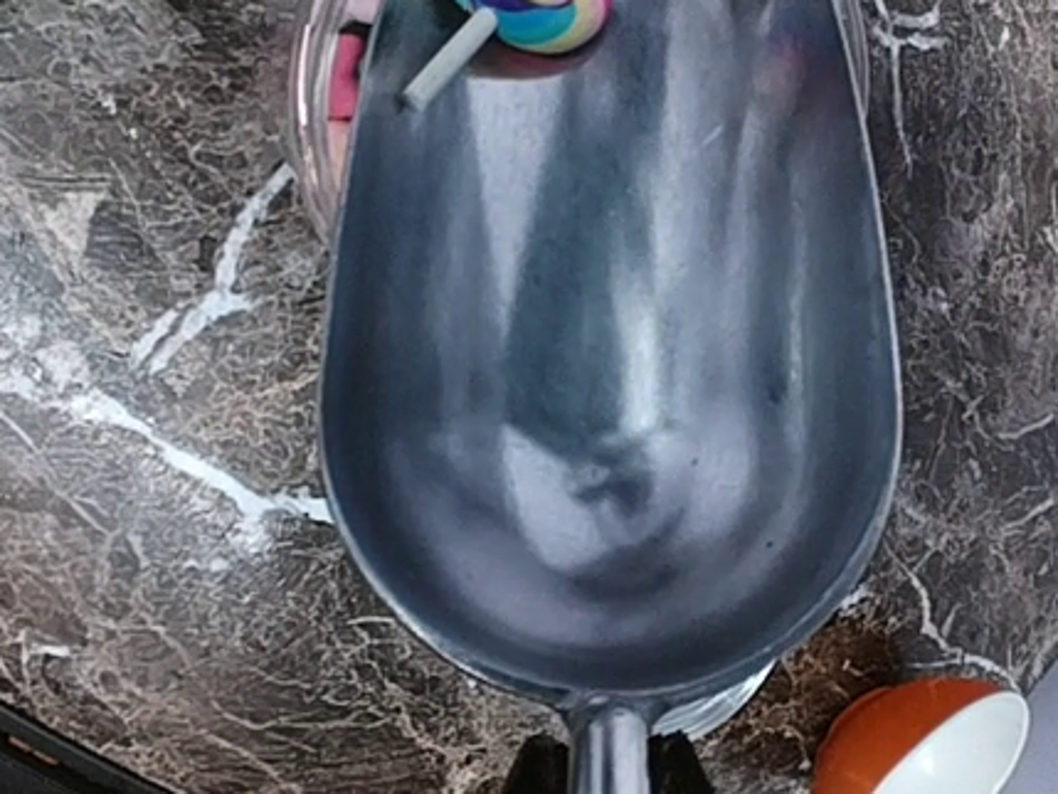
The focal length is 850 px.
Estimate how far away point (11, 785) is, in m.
0.187
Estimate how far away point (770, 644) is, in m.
0.079
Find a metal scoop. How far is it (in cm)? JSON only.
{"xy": [610, 363], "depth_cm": 9.8}
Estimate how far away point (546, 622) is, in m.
0.081
